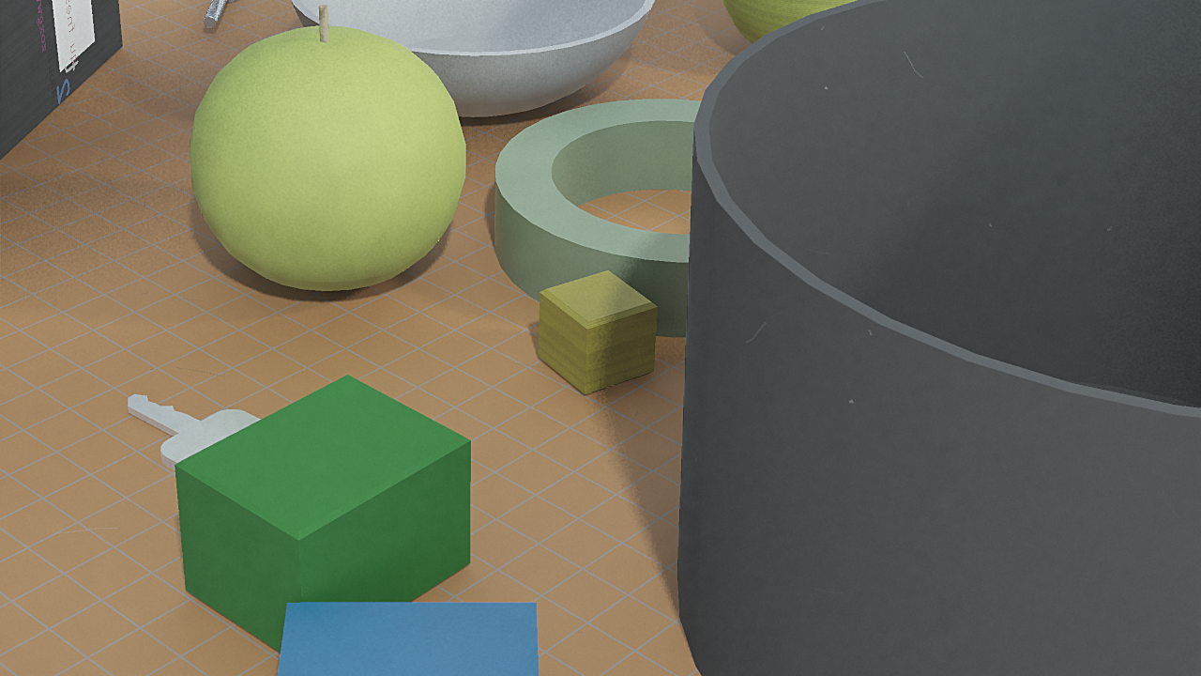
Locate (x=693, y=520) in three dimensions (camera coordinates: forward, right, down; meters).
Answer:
(0.431, 0.020, 0.039)

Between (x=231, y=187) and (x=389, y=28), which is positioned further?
(x=389, y=28)

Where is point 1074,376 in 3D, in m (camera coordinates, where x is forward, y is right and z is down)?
(0.543, 0.128, 0.011)

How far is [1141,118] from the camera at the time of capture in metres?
0.505

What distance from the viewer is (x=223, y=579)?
444mm

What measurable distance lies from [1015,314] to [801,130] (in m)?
0.096

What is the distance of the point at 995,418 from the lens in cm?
33.8

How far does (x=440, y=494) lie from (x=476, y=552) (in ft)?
0.098

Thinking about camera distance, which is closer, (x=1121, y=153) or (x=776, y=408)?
(x=776, y=408)

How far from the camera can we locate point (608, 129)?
62.5 cm

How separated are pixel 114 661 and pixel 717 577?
0.436 feet

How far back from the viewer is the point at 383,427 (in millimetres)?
453

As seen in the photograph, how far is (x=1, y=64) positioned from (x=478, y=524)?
255mm

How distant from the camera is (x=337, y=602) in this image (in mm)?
436

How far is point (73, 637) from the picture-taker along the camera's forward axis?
1.454ft

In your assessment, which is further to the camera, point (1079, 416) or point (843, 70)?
point (843, 70)

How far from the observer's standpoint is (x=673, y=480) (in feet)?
1.653
